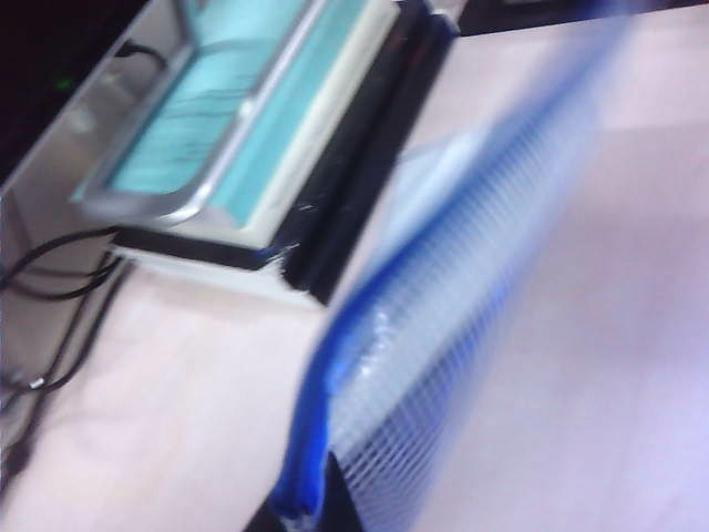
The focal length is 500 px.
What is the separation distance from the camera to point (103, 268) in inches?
18.90

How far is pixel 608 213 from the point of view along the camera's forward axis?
0.304m

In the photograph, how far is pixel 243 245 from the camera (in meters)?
0.359

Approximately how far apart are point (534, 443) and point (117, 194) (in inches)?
12.65

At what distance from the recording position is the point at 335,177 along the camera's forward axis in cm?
37.2

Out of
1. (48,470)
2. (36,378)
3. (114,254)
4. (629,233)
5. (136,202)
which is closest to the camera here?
(629,233)

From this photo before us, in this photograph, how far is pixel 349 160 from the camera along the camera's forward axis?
1.256 feet

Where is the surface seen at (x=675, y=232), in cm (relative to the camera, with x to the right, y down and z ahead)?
(17.3, -2.0, 28.1)

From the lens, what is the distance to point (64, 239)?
1.439 ft

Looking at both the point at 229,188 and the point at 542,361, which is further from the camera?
the point at 229,188

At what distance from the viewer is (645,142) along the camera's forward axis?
1.048ft

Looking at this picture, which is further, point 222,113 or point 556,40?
point 556,40

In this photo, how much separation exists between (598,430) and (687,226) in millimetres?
125

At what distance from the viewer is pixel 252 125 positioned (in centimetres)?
34.7

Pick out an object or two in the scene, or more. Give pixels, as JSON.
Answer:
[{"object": "zipper", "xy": [316, 411]}]

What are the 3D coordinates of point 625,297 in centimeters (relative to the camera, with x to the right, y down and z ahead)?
(14.2, 1.6, 27.4)

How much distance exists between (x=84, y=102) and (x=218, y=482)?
0.998 feet
